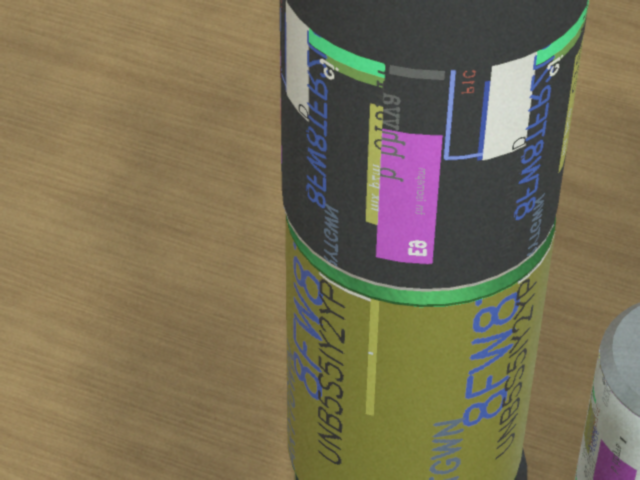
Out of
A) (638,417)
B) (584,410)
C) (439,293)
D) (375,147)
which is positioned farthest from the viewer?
(584,410)

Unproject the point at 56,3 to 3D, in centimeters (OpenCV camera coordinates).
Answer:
(-14.8, -13.3, 93.5)

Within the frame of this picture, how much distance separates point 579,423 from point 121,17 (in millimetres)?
364

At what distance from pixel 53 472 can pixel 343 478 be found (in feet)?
0.804

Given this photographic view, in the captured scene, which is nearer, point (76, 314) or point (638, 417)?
point (638, 417)

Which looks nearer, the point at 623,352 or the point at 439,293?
the point at 439,293

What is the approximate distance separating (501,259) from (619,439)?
0.192 m

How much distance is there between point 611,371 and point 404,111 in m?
0.234

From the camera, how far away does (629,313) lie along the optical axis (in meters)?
0.603

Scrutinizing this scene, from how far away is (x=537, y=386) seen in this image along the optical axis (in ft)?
2.420

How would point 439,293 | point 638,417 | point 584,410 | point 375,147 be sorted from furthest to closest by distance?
point 584,410, point 638,417, point 439,293, point 375,147

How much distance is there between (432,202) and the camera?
0.399 metres

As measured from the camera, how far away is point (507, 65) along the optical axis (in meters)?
0.373

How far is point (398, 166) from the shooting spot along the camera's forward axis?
0.392 m

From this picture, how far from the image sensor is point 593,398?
60.5 centimetres

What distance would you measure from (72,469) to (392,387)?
285 millimetres

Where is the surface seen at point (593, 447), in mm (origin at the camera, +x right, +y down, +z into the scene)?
(101, 76, 611)

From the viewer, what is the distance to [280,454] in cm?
71.0

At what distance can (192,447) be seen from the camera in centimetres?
71.2

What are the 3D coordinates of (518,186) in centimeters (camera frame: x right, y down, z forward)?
(4.8, -1.3, 40.4)

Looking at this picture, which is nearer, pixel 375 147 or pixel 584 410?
pixel 375 147

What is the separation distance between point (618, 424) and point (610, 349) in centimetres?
2.7

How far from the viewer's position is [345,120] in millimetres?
390
